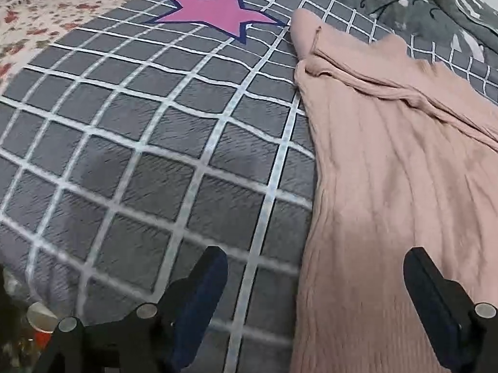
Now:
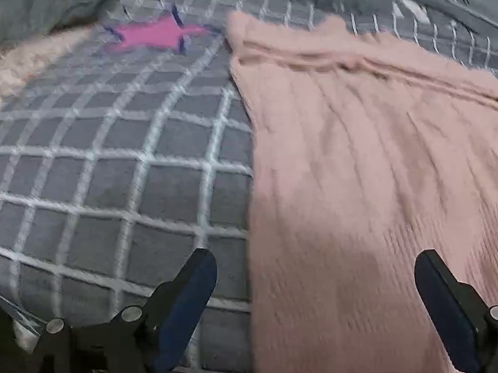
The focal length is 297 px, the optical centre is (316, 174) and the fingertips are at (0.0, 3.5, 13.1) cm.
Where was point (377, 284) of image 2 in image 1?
[408, 342]
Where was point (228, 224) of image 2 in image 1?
[282, 260]
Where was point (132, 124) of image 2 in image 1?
[185, 118]
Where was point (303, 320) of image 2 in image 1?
[338, 363]
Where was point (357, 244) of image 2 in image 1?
[399, 301]
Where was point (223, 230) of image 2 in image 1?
[276, 265]
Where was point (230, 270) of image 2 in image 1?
[276, 305]
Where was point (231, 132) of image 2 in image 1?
[295, 157]
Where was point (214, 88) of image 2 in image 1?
[278, 97]
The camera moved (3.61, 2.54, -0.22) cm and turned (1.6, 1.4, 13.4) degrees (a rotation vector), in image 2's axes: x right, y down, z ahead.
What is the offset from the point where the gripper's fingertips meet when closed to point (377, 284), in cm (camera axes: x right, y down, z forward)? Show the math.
Match in image 1: (408, 342)
Lens distortion: too large to triangulate
Depth ≈ 13.9 cm
Right of the camera ≈ 3.1 cm
Down from the camera ≈ 5.5 cm
From the fingertips = (right, down, depth) - fingertips = (3.1, 5.5, 13.9) - (0.0, 3.5, 13.1) = (3.1, 2.0, 0.8) cm
Between the fingers? no
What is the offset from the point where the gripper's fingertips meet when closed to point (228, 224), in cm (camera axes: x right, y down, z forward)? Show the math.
Match in image 1: (282, 260)
Lens distortion: small
With the camera's turn undone = (282, 260) rotated by (-1.6, -1.4, -13.4) degrees = (296, 276)
Shift in x = 296 - 228 = 68 px
Pixels from centre = 296 - 316 = -20 px
Depth = (focal length · move right - pixels from centre · move ahead) / shift = (297 · 3.61 - (-20) · (-0.22)) / 68 = (1072.17 - 4.4) / 68 = 1067.77 / 68 = 15.7 cm
Right of the camera ≈ -4.8 cm
Down from the camera ≈ 2.8 cm
From the fingertips = (right, down, depth) - fingertips = (-4.8, 2.8, 15.7) - (0.0, 3.5, 13.1) = (-4.8, -0.7, 2.6) cm
Between the fingers? no
